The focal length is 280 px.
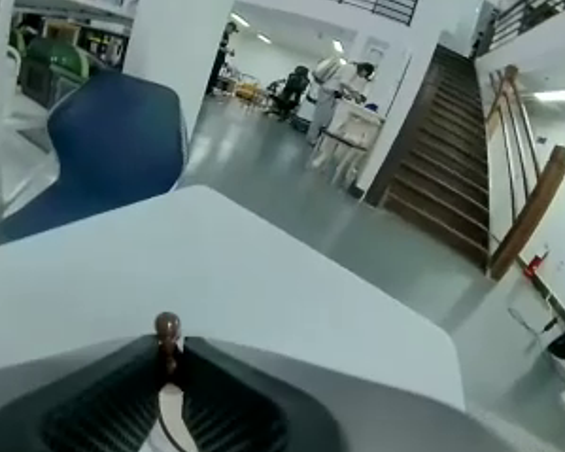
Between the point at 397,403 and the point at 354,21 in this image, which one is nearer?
the point at 397,403

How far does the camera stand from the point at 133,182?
73.5cm

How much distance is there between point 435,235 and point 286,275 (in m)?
2.923

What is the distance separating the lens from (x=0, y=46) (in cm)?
39.2

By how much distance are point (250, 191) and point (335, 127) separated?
1419 mm

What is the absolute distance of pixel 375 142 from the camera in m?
2.892

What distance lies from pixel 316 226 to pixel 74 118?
1.669 metres

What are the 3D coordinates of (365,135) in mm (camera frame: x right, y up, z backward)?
(865, 888, -2915)

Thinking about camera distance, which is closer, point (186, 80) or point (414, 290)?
point (186, 80)

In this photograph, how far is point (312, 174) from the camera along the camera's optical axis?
117.29 inches

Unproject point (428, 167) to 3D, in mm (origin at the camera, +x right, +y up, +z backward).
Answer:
(1686, 630, -3309)

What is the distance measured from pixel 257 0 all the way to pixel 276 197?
5.588 metres

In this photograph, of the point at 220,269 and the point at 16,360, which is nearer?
the point at 16,360

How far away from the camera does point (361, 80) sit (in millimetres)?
4096

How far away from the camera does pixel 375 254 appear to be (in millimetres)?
2031

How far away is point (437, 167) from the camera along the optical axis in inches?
131.36

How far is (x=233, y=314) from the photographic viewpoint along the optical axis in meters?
0.360
